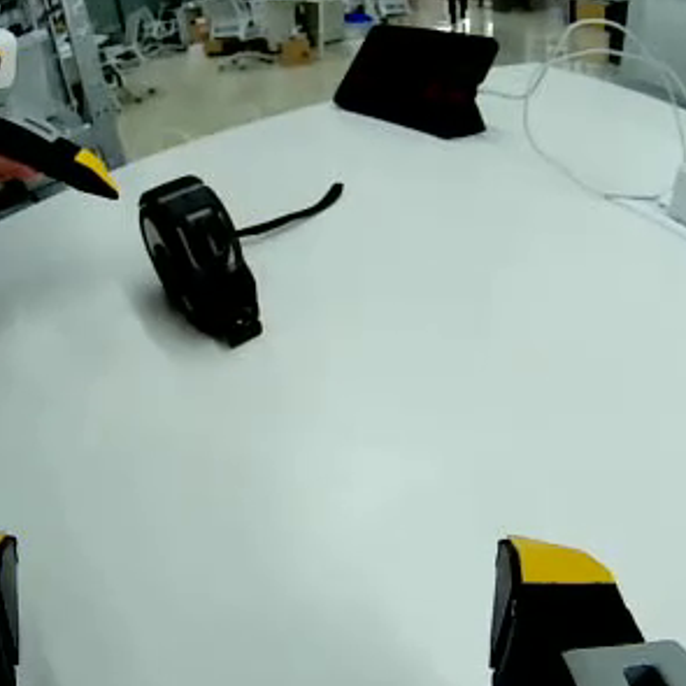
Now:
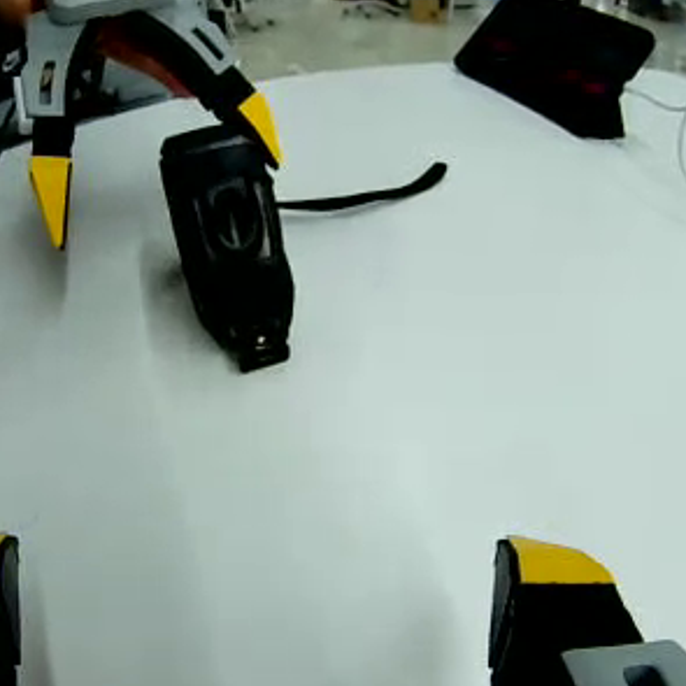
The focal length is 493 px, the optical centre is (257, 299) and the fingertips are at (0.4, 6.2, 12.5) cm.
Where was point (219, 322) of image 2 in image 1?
[207, 313]
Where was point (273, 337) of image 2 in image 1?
[248, 319]
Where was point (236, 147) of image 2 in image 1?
[197, 190]
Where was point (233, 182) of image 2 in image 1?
[204, 212]
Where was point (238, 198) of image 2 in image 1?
[211, 222]
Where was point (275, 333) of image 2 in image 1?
[249, 316]
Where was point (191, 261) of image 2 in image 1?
[176, 279]
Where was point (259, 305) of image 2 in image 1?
[233, 300]
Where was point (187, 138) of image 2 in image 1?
[158, 190]
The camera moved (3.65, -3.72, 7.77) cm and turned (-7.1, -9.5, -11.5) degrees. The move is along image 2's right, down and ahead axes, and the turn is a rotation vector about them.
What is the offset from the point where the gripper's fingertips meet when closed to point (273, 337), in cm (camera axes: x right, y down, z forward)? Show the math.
Match in image 1: (248, 319)
Lens distortion: small
Without the rotation = (248, 319) rotated by (7.1, 9.5, 11.5) degrees = (332, 264)
Disparity in y = 264 - 337 = -73 px
Pixels from centre = 264 - 299 = -35 px
Depth = (focal length * move down - pixels from centre * move ahead) / disparity = (493 * (-3.72) - (-35) * 7.77) / (-73) = (-1833.96 - (-271.95)) / (-73) = -1562.01 / (-73) = 21.4 cm
Right of the camera = (x - centre x) * depth / focal length = (273 - 257) * 21.4 / 493 = 0.7 cm
Down from the camera = (y - centre y) * depth / focal length = (337 - 299) * 21.4 / 493 = 1.6 cm
Offset = (right, down, depth) - fingertips = (0.7, 1.6, 21.4) - (0.4, 6.2, 12.5) = (0.3, -4.6, 8.9) cm
Between the fingers? no
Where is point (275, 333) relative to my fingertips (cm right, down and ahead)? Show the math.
Match in image 1: (249, 316)
Lens distortion: small
Without the rotation = (249, 316) rotated by (7.1, 9.5, 11.5) degrees = (334, 261)
Disparity in y = 261 - 333 = -72 px
Pixels from centre = 261 - 299 = -38 px
Depth = (focal length * move down - pixels from centre * move ahead) / disparity = (493 * (-3.72) - (-38) * 7.77) / (-72) = (-1833.96 - (-295.26)) / (-72) = -1538.7 / (-72) = 21.4 cm
Right of the camera = (x - centre x) * depth / focal length = (275 - 257) * 21.4 / 493 = 0.8 cm
Down from the camera = (y - centre y) * depth / focal length = (333 - 299) * 21.4 / 493 = 1.5 cm
Offset = (right, down, depth) - fingertips = (0.8, 1.5, 21.4) - (0.4, 6.2, 12.5) = (0.4, -4.7, 8.9) cm
Between the fingers? no
